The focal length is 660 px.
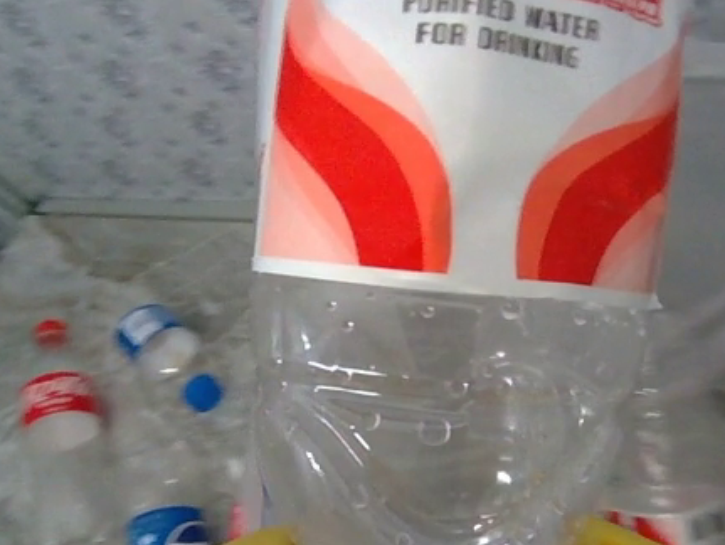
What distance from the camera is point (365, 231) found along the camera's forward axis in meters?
0.073

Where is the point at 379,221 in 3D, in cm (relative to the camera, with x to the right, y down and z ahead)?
(0.2, -0.6, 7.3)

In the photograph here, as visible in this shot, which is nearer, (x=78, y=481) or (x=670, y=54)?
(x=670, y=54)

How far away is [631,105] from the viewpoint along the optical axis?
7.4 centimetres

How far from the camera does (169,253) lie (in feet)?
2.399

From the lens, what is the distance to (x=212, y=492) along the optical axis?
1.810ft

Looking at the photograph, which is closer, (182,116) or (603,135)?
(603,135)

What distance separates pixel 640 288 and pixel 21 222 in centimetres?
94.6

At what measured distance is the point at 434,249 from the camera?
7.1 centimetres

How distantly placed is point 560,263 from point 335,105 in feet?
0.102

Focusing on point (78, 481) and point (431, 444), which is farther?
point (78, 481)

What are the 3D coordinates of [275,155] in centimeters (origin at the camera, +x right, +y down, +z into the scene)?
(-1.0, -1.4, 8.2)

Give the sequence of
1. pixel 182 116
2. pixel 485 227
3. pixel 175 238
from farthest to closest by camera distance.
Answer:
pixel 175 238
pixel 182 116
pixel 485 227

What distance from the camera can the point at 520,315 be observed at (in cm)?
7.4

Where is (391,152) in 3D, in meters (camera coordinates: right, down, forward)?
(0.003, -0.013, 0.073)

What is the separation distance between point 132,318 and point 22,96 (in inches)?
11.02

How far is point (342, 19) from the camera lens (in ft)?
0.248

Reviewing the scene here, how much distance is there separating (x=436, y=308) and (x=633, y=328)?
0.026 meters

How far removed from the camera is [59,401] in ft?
1.950

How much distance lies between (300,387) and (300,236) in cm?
1.8

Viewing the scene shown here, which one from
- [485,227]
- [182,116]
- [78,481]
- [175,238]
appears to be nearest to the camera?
[485,227]

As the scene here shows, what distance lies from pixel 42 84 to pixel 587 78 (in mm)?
715

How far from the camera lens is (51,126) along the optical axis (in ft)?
2.444
